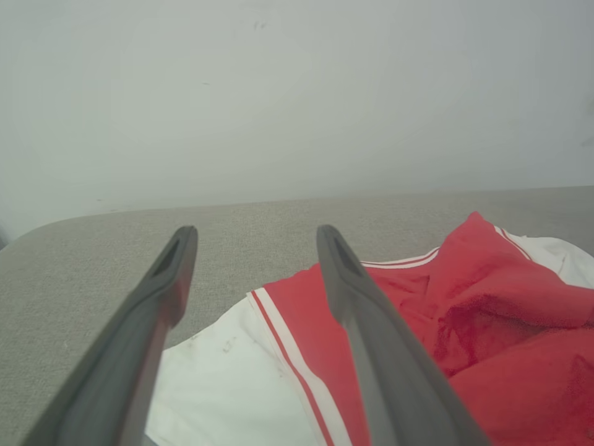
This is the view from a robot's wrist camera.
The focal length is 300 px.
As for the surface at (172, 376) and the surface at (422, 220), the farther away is the surface at (422, 220).
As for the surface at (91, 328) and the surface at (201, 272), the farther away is the surface at (201, 272).
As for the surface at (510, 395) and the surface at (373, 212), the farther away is the surface at (373, 212).
